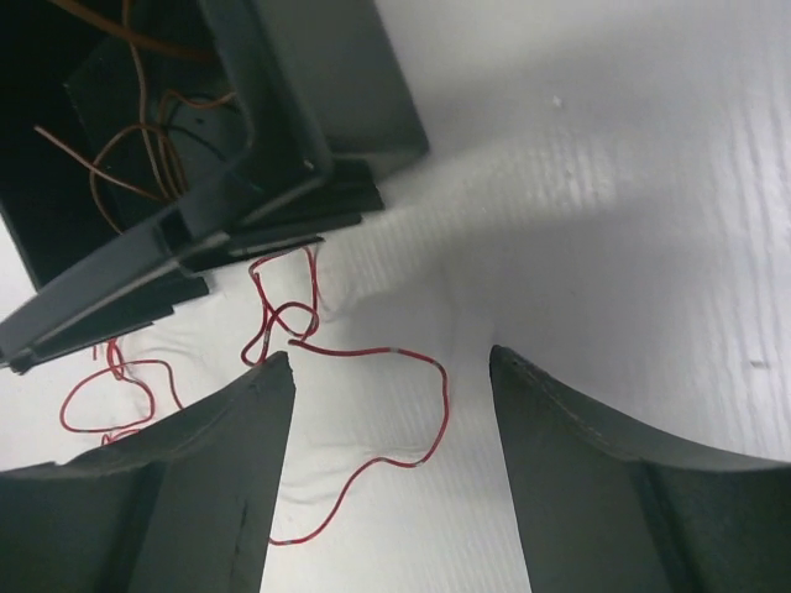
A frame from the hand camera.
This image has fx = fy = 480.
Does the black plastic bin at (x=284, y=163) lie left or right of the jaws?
left
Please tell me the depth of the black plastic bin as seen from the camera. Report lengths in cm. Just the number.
7.6
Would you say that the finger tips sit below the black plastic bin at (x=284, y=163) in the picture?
yes
